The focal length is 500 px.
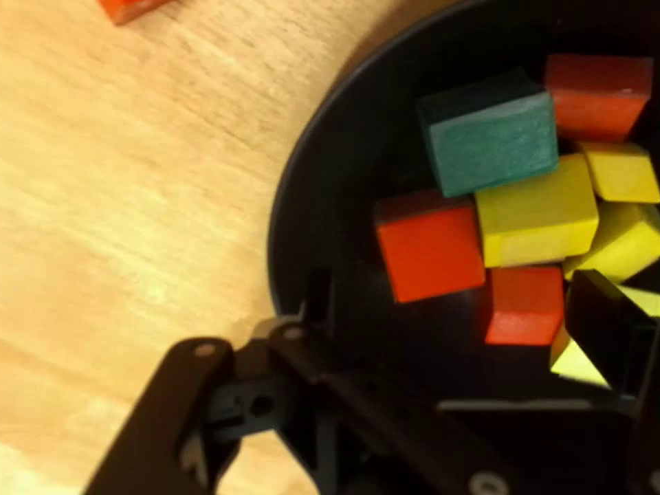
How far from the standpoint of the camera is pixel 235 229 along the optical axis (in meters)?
0.230

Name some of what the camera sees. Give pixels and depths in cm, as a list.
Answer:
- green block [496, 144]: 15.9 cm
- red block [432, 250]: 19.2 cm

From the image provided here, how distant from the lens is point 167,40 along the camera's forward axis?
194 millimetres

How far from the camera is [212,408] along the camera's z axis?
0.101 metres

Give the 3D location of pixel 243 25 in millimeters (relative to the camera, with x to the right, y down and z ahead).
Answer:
(-32, -82, 190)

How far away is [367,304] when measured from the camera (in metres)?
0.218

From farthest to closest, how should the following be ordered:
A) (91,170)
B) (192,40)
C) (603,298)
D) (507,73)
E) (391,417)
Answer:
1. (91,170)
2. (192,40)
3. (507,73)
4. (603,298)
5. (391,417)

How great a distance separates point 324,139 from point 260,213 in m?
0.077

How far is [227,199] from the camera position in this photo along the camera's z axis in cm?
22.3

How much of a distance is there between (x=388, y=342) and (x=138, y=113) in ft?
0.462

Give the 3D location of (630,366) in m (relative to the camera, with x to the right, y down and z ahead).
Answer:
(0.077, 0.031, 0.124)

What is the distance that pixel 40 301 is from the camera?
255 millimetres

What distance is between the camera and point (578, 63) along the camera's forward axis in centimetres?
16.2

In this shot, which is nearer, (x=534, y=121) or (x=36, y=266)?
(x=534, y=121)

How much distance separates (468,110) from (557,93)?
0.034m

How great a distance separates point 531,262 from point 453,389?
0.071 meters

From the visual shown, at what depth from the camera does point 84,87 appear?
0.205 meters

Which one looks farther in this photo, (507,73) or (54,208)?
(54,208)
